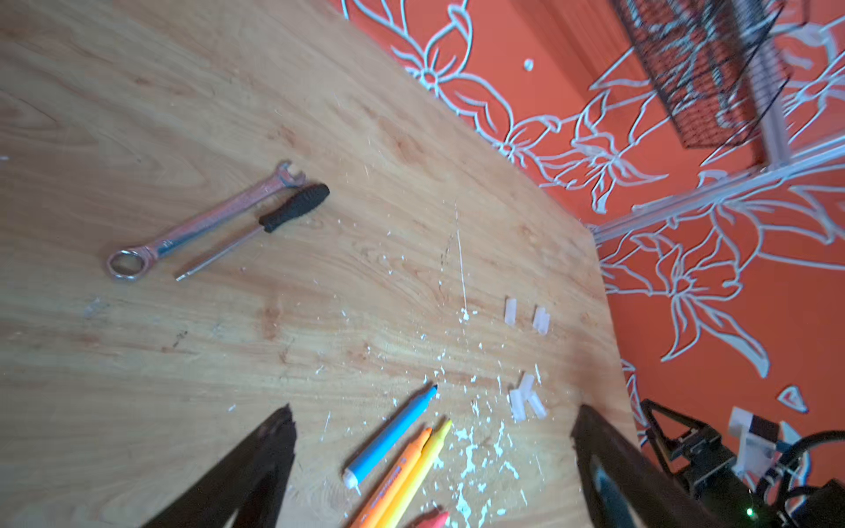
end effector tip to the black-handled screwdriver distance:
10 in
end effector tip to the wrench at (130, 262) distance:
9 in
